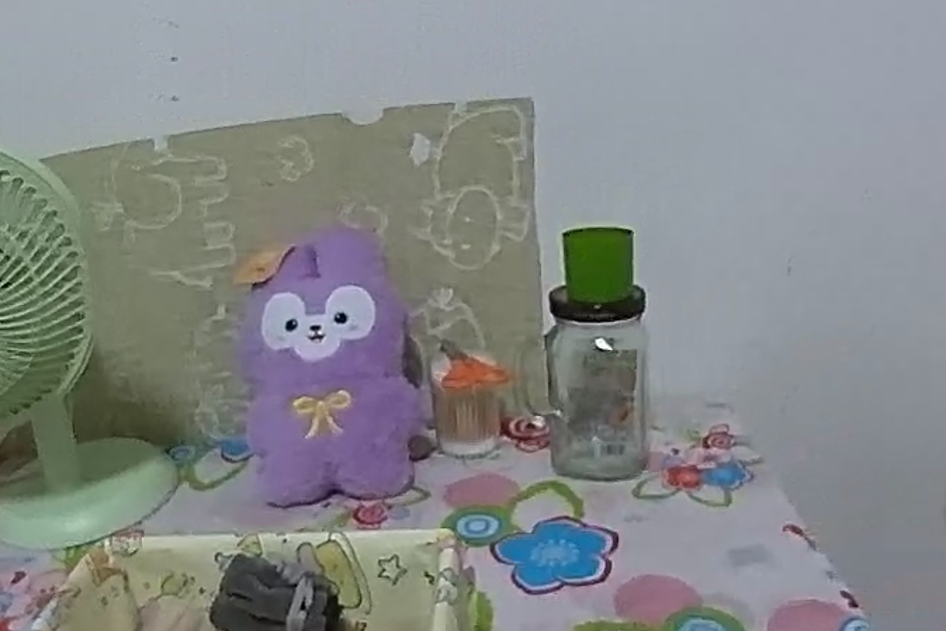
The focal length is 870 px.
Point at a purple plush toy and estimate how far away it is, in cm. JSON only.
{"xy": [333, 419], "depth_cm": 63.8}
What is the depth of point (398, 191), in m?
0.709
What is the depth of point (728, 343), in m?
0.775
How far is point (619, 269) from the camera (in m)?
0.602
